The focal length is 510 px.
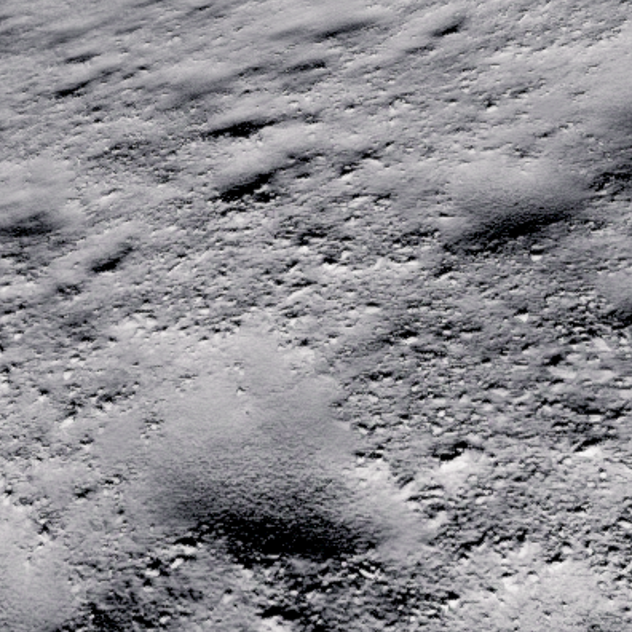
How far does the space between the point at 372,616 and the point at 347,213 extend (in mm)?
2865

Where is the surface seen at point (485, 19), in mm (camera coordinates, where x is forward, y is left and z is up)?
(5680, -1604, 2829)

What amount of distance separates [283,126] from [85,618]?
14.6ft

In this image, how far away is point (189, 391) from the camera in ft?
10.4

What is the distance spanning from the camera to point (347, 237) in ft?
12.8

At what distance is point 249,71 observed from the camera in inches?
245

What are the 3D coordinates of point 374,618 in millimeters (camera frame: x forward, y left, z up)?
(2102, -250, -1319)

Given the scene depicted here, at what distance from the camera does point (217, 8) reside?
7.87 meters

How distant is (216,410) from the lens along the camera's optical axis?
302cm

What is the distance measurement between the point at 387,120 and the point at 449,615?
406cm

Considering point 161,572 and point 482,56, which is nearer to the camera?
point 161,572

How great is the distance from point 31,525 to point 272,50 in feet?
19.1

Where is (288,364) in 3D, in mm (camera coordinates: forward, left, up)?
(3174, 188, -320)

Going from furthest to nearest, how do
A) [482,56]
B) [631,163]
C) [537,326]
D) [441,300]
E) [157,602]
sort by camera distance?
[482,56]
[631,163]
[441,300]
[537,326]
[157,602]

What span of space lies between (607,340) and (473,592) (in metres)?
1.49

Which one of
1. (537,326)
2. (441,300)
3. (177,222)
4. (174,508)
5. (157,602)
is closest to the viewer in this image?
(157,602)

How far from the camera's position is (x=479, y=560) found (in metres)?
2.18

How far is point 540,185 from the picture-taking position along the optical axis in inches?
153

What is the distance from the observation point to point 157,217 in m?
4.56

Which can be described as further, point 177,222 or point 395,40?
point 395,40

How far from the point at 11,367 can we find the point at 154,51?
17.9 ft

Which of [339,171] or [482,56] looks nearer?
[339,171]

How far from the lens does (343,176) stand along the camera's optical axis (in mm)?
4424
